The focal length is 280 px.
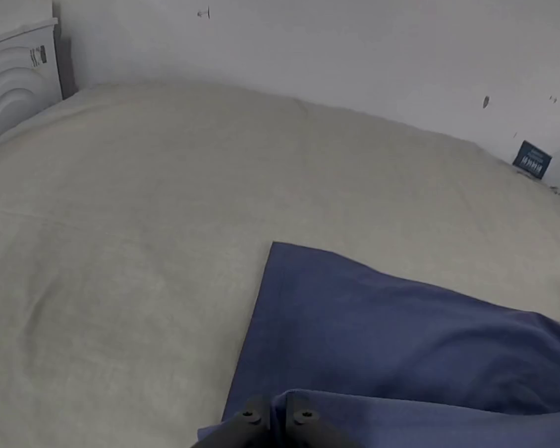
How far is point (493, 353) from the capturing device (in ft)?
0.678

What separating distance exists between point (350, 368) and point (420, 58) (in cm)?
94.4

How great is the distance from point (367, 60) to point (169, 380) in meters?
0.966

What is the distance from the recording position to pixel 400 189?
435mm

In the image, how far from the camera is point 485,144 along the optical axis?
2.774 ft

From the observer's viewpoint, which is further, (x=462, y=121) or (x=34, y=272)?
(x=462, y=121)

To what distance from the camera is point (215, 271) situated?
0.847ft

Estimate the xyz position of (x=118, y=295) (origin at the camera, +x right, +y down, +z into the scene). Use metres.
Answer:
(-0.147, 0.060, 0.222)

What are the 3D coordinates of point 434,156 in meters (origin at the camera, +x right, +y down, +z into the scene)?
(0.372, -0.177, 0.612)

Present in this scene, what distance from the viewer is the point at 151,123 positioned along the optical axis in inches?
21.09

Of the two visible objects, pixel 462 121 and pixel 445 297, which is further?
pixel 462 121

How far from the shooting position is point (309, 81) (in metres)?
0.873

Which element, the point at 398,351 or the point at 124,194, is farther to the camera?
the point at 124,194

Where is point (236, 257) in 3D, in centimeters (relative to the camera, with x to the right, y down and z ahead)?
(-4.3, 3.3, 27.4)

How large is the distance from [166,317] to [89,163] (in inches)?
13.48

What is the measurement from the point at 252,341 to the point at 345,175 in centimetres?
31.4

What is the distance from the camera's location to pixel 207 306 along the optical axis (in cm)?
22.8

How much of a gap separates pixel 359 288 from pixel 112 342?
0.748ft

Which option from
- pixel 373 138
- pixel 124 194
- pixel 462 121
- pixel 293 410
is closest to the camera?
pixel 293 410

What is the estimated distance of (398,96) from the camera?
84.1 centimetres

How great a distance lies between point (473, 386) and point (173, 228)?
342mm

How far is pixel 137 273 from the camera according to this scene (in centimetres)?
24.4

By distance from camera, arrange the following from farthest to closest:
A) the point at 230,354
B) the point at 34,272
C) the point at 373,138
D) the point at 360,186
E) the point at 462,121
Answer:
1. the point at 462,121
2. the point at 373,138
3. the point at 360,186
4. the point at 34,272
5. the point at 230,354
